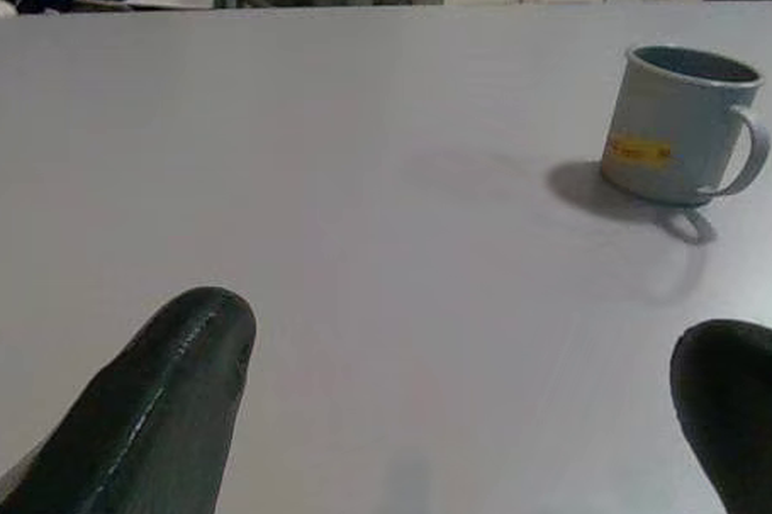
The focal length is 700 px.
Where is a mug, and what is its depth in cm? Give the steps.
Position in the image: (681, 126)
Edges: (614, 110), (767, 148)
Size in the image = sqrt((767 - 614)**2 + (148 - 110)**2) = 158 px
Physical size ~ 9.4 cm
Depth = focal length * physical size / size in the image = 700 * 9.4 / 158 = 41.6 cm
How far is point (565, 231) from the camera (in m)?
0.393
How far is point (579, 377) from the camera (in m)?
0.286
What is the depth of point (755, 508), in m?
0.085
